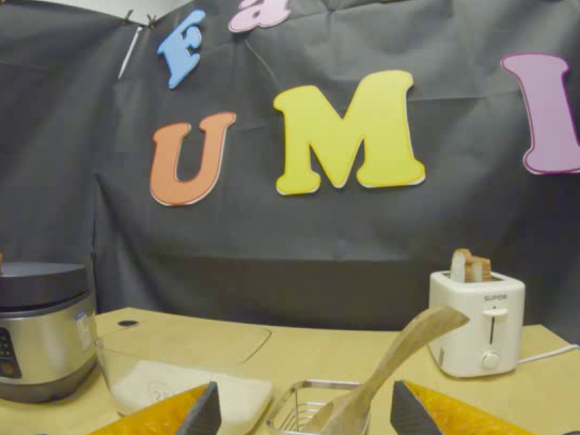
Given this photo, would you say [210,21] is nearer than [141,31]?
Yes

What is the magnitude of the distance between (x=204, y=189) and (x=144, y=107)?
57.2cm

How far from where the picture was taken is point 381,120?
2.414ft

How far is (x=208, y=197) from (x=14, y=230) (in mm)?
784

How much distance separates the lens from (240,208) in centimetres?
90.1

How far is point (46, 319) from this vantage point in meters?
0.356

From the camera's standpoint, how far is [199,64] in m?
1.119

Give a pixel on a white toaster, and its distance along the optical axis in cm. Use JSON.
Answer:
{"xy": [480, 320], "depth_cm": 42.0}

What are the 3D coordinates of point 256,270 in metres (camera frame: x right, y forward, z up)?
(-0.081, 0.851, -0.146)

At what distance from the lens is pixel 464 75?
642 millimetres

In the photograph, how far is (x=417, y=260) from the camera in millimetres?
680

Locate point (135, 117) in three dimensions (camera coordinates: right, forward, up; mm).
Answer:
(-601, 1236, 464)

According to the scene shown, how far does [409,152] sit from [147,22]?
5.014 feet

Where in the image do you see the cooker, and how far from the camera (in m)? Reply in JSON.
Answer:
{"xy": [20, 325], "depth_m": 0.323}

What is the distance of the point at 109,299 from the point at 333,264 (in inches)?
34.99

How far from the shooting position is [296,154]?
2.764 ft

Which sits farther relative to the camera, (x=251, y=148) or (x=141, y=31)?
(x=141, y=31)

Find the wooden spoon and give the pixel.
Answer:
(383,368)

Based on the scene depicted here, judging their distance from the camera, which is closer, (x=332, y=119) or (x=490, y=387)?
(x=490, y=387)

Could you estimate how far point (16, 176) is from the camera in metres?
0.996
